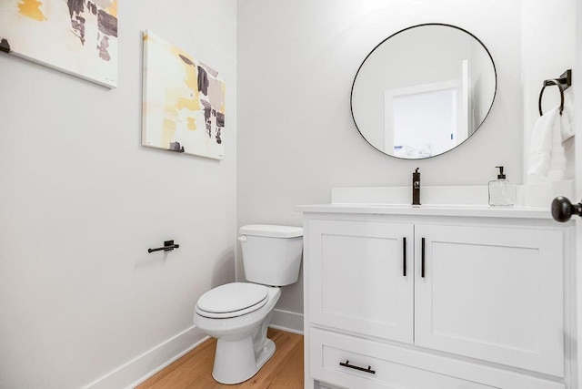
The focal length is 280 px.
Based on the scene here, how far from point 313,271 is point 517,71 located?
145 cm

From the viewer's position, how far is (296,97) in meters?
1.98

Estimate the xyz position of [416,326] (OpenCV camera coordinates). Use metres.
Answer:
(0.49, 0.52, 1.10)

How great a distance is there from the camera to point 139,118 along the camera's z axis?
57.1 inches

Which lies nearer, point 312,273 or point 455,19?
point 312,273

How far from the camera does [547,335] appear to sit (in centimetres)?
92

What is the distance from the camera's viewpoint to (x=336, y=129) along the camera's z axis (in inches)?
72.8

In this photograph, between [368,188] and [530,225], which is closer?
[530,225]

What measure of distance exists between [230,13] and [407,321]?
231 cm

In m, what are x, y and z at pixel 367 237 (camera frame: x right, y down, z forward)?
(0.33, 0.18, 1.20)

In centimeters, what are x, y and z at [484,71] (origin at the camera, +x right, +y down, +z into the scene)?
(103, -66, 150)

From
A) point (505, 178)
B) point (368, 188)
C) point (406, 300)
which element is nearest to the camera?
point (406, 300)

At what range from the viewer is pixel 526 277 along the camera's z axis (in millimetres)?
947

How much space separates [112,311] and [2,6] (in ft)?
4.08

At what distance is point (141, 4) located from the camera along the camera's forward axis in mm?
1454

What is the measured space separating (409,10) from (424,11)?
0.08m

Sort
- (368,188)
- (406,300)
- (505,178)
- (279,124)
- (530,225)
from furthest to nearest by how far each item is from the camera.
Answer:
(279,124), (368,188), (505,178), (406,300), (530,225)

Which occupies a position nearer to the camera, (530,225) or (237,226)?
(530,225)

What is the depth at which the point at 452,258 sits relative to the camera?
1056 millimetres

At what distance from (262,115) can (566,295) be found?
1863 mm

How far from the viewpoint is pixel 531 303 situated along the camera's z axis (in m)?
0.94

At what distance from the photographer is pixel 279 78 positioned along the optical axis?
80.0 inches

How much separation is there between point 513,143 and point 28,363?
91.4 inches
